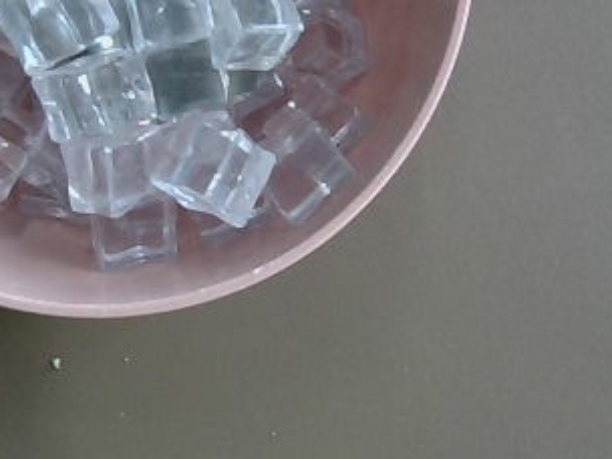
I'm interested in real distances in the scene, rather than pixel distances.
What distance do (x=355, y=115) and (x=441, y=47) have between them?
1.40 inches

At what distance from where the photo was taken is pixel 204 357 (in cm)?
34.2

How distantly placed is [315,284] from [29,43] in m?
0.143

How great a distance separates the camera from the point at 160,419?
0.340 meters

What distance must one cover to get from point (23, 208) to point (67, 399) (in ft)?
0.268

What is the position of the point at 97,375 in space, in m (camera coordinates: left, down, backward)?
(0.077, 0.054, -0.337)

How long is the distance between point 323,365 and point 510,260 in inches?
3.16

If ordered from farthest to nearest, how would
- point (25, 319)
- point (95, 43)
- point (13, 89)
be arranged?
1. point (25, 319)
2. point (13, 89)
3. point (95, 43)

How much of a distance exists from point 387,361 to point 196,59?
14.6 centimetres

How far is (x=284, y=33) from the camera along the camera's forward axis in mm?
251

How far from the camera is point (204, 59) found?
0.852 ft

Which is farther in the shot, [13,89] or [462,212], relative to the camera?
[462,212]

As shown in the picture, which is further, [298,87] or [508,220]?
[508,220]

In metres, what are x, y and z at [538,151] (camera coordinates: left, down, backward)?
(-0.086, -0.029, -0.356)

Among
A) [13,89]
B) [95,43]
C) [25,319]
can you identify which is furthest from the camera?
[25,319]

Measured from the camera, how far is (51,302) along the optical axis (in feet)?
0.790

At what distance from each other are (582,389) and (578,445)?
2.1 centimetres

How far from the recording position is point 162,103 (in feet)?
0.862

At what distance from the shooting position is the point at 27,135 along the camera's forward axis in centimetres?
28.4

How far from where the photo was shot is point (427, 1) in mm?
273

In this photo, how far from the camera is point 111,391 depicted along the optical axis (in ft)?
1.108

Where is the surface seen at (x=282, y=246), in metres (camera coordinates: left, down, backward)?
(0.006, 0.005, -0.252)
